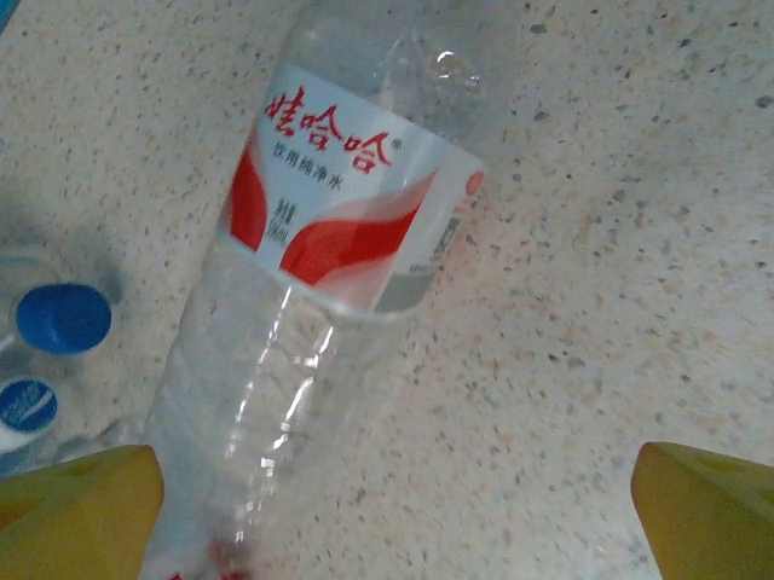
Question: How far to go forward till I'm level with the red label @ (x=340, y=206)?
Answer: 41 mm.

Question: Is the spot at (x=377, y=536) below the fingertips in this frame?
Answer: Yes.

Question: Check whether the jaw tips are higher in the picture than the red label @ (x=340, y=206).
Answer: No.

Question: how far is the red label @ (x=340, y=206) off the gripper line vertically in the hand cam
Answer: Up by 42 mm.

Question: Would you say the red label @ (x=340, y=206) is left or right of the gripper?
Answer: Left.

